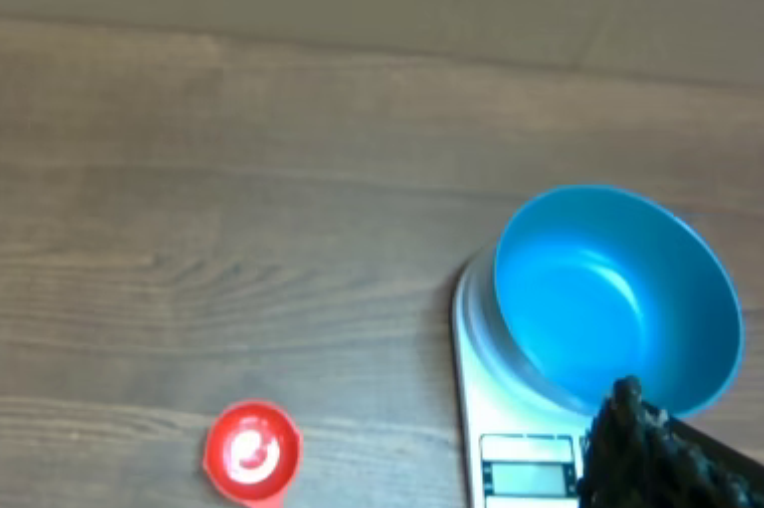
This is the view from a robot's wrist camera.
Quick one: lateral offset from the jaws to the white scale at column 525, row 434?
0.167 meters to the right
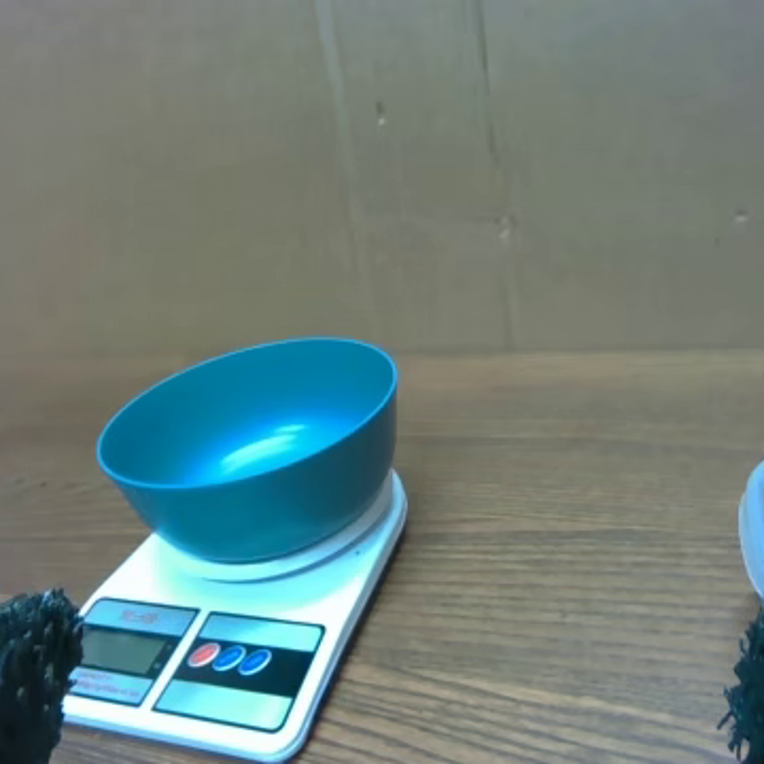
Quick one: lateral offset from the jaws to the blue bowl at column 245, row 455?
0.116 meters to the left
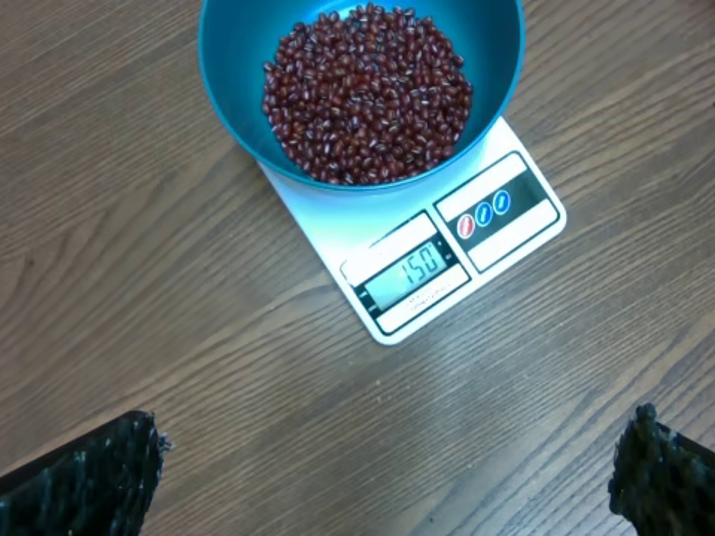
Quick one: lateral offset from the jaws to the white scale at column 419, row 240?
0.015 meters to the right
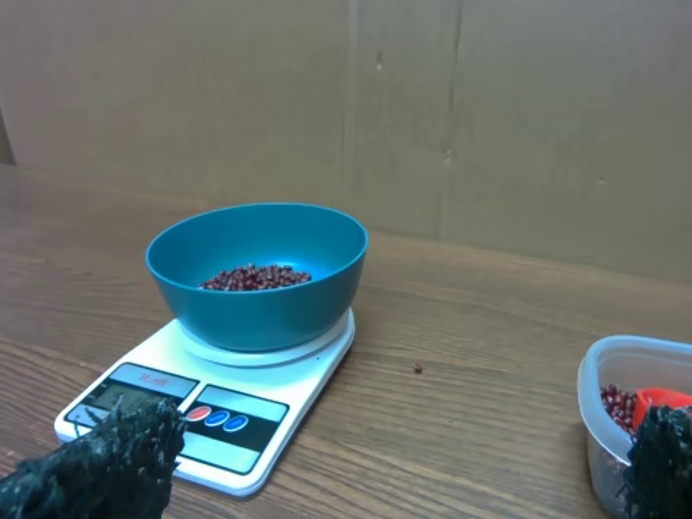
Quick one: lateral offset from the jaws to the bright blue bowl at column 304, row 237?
0.104 meters to the left
